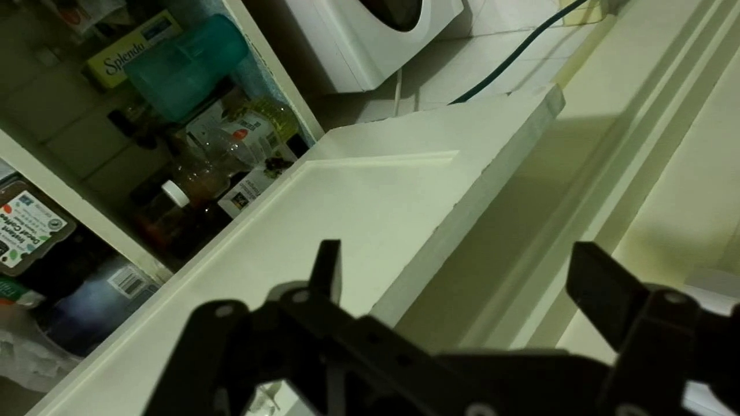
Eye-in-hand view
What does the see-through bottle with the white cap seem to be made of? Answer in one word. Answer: Plastic
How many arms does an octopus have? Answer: Eight arms
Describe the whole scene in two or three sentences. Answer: A black gripper is in front of pale cupboards, seen at a tilt. On the left, shelves hold groceries such as a yellow Splenda box, instant decaf coffee and some bottles. A white appliance and a dark cable are near the top, by a tiled wall.
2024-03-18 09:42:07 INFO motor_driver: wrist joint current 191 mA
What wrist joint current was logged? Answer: The logged wrist joint current was 191 mA.
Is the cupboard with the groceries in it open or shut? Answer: It's open.
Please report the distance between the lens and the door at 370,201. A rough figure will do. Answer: 37 cm
